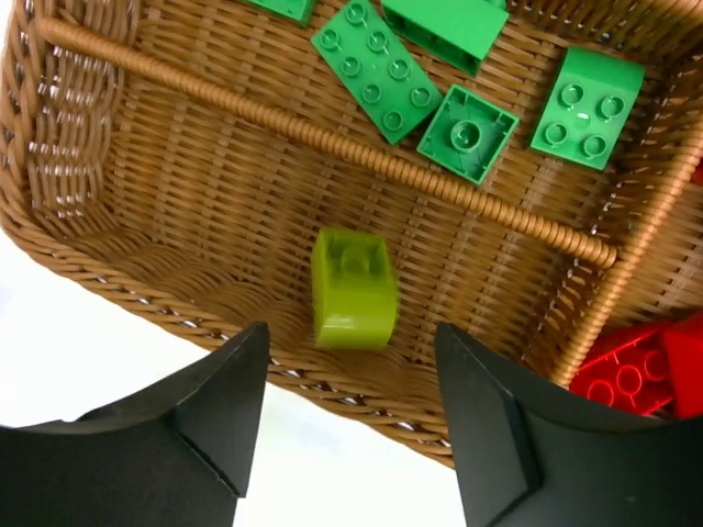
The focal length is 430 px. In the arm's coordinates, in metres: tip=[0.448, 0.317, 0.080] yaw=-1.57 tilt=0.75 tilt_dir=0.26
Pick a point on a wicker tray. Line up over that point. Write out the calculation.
Wicker tray: at (183, 143)
Spot straight below the gripper: (374, 306)
Gap right in the picture ≈ -0.113 m
Gap up in the picture ≈ 0.079 m
Picture right, in the arm's axes = (cos(yaw), sin(yaw)) = (cos(-1.57), sin(-1.57)) = (0.001, -1.000)
Picture up, in the arm's axes = (-sin(yaw), cos(yaw)) = (1.000, 0.001)
Move = gap right × picture right + gap up × picture up = -0.113 × (0.001, -1.000) + 0.079 × (1.000, 0.001) = (0.079, 0.113) m
Goal = tip + move = (0.448, 0.317) + (0.079, 0.113) = (0.527, 0.430) m
Length of the move = √(0.079² + 0.113²) = 0.138 m
Lined up before moving (within 0.02 m)? 0.138 ≥ 0.02, so no
